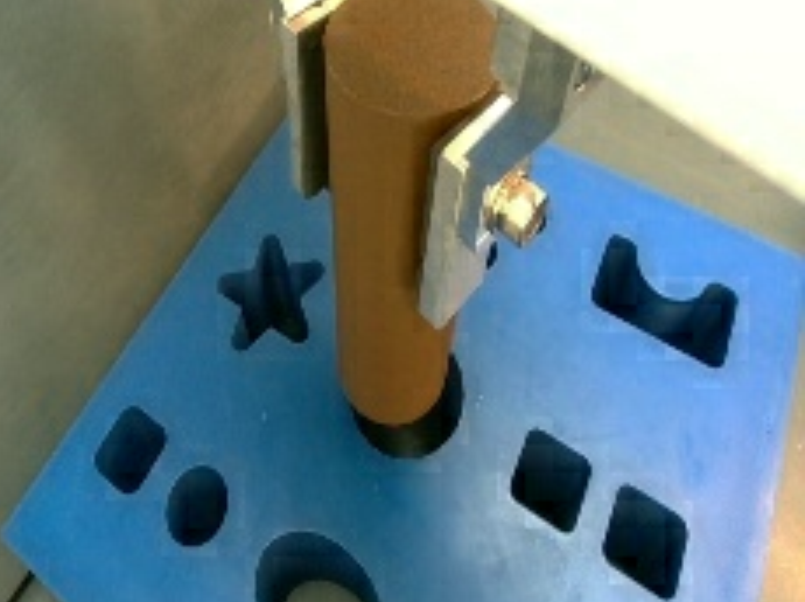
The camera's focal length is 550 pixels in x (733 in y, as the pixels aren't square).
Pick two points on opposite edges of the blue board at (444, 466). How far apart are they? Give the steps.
Actual size ≈ 25.4 cm
Opposite edges: (63, 442), (772, 488)
Size in the image = √((772 - 63)² + (488 - 442)²) = 710 px
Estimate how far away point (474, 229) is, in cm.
11.8
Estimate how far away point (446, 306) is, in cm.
14.1
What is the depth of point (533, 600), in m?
0.17
